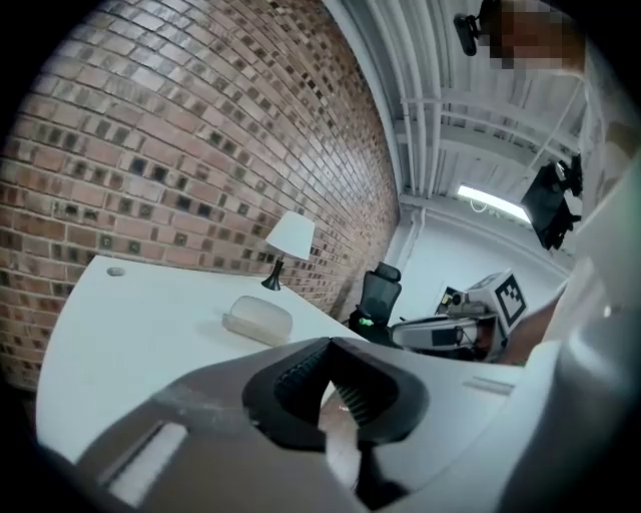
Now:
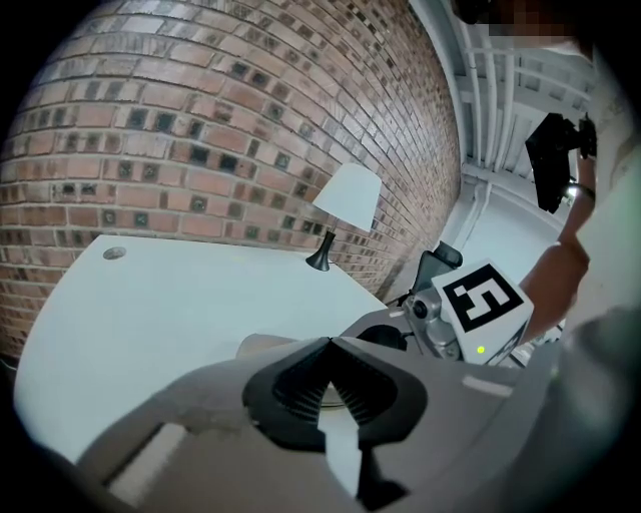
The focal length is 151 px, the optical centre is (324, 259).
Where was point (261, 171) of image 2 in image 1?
[228, 217]
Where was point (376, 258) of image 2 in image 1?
[323, 280]
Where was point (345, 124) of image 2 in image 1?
[290, 180]
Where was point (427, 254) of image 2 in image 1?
[369, 274]
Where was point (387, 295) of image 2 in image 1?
[341, 313]
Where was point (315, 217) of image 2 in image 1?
[268, 250]
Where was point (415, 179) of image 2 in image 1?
[351, 214]
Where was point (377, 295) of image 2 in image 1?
[330, 313]
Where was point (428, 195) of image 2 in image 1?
[366, 225]
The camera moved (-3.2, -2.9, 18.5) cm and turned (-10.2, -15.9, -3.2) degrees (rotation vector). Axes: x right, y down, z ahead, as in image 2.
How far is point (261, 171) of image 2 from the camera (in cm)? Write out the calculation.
In image 1: (228, 217)
Lens distortion: too large to triangulate
Depth by eye: about 37.6 cm
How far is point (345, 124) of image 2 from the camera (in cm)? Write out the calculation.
In image 1: (290, 180)
Lens distortion: too large to triangulate
Depth by eye: about 42.8 cm
